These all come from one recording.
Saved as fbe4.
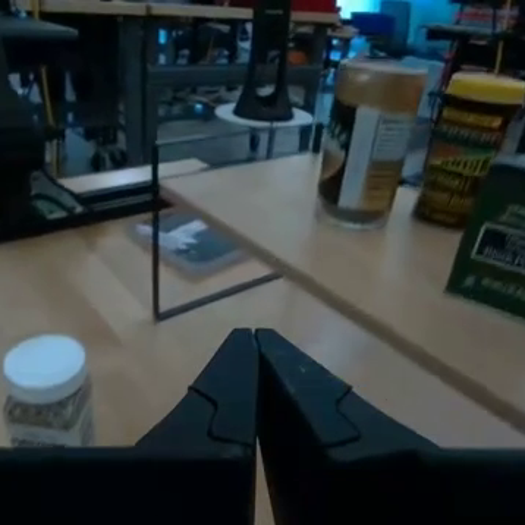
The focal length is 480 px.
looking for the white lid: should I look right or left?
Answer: Left
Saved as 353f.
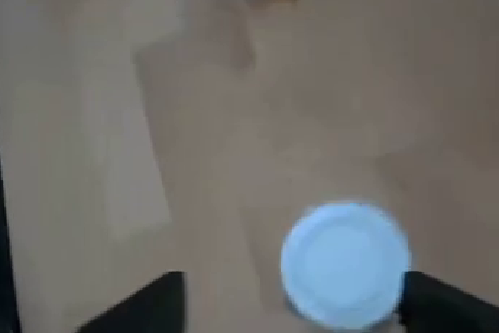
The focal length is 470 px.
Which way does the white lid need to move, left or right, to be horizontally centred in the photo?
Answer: Left
